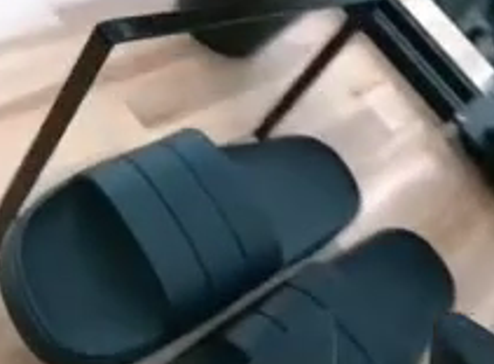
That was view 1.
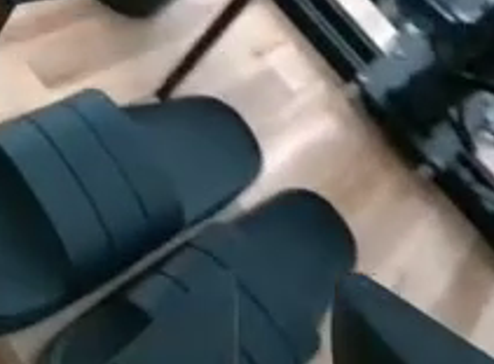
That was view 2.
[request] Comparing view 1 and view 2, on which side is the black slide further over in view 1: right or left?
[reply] right
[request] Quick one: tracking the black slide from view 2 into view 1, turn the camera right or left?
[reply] right
